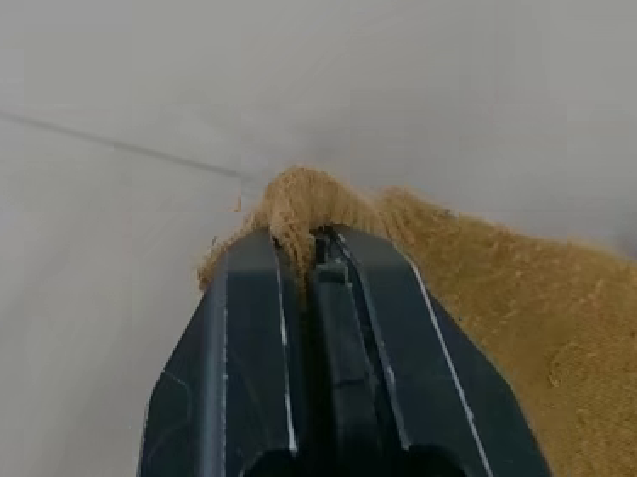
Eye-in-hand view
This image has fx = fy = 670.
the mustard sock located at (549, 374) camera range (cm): 11.0
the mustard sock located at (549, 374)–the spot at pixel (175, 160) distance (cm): 13.5
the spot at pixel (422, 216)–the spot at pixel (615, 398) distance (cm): 4.0
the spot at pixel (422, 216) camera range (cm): 11.9
